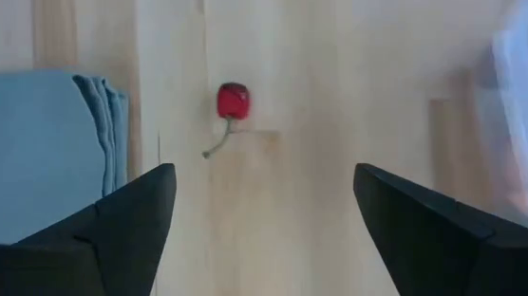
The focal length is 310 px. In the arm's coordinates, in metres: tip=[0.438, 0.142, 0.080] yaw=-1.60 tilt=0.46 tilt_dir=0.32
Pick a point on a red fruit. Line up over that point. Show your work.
Red fruit: pixel (232, 97)
Going straight down, the gripper lands at: (284, 163)
Gap right in the image ≈ -0.029 m
Gap up in the image ≈ 0.039 m
Image right, in the arm's axes = (cos(yaw), sin(yaw)) = (cos(-1.60), sin(-1.60)) = (-0.029, -1.000)
Image up, in the arm's axes = (-sin(yaw), cos(yaw)) = (1.000, -0.029)
Move = gap right × image right + gap up × image up = -0.029 × (-0.029, -1.000) + 0.039 × (1.000, -0.029) = (0.040, 0.028) m
Target = tip + move = (0.438, 0.142) + (0.040, 0.028) = (0.478, 0.170) m
Distance to move = √(0.040² + 0.028²) = 0.049 m
Lined up to begin with (within 0.02 m)? 0.049 ≥ 0.02, so no
